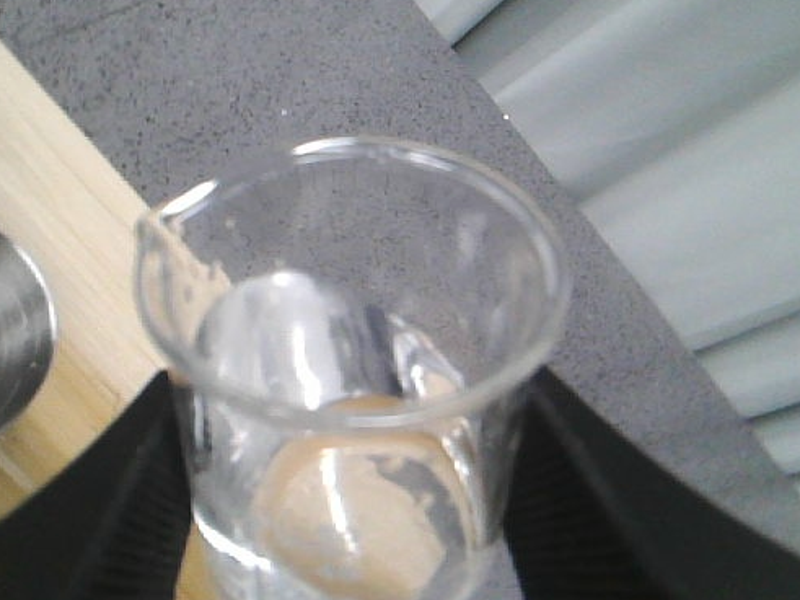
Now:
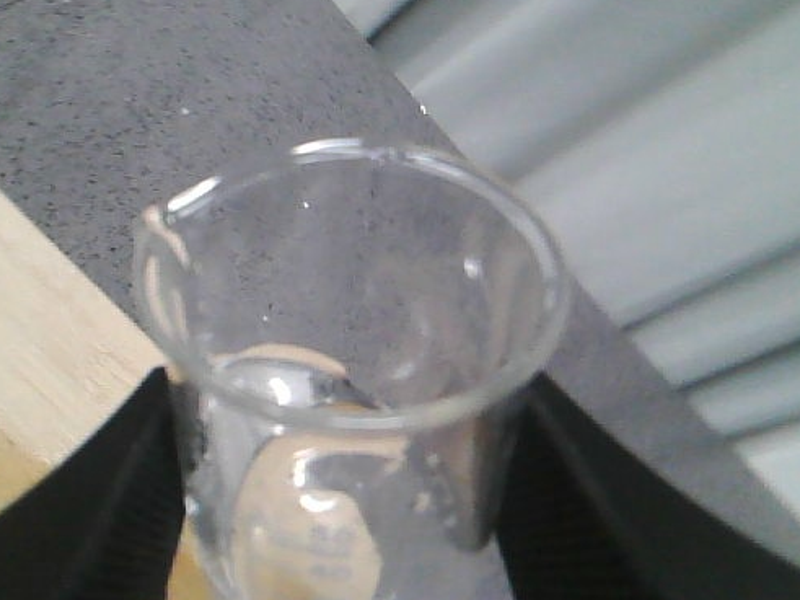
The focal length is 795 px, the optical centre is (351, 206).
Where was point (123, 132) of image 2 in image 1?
[228, 131]
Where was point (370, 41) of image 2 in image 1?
[455, 47]
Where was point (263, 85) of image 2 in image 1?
[353, 88]
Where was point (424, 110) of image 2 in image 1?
[507, 118]
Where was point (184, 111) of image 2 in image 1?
[283, 112]
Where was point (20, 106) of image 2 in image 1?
[137, 103]
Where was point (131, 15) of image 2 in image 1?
[233, 19]
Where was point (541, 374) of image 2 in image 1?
on the gripper
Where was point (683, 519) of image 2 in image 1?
on the gripper
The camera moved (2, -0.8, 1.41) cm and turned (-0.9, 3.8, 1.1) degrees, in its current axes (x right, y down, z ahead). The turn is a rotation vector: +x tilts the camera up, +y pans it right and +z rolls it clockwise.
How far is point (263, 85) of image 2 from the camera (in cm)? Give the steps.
Same point in image 1: (353, 88)
Lens distortion: small
With the camera's turn undone = (353, 88) rotated by (0.9, -3.8, -1.1) degrees = (298, 75)
Disparity in x = 298 - 263 = 35 px
Pixels from centre = 298 - 351 = -53 px
Depth = (focal length * move right - pixels from centre * move ahead) / disparity = (795 * 2 - (-53) * 1.41) / 35 = (1590 - (-74.73)) / 35 = 1664.73 / 35 = 47.6 cm
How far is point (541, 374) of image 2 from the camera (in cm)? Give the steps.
Same point in image 1: it moves with the camera, so can't triangulate
Depth by eye ≈ 11.3 cm
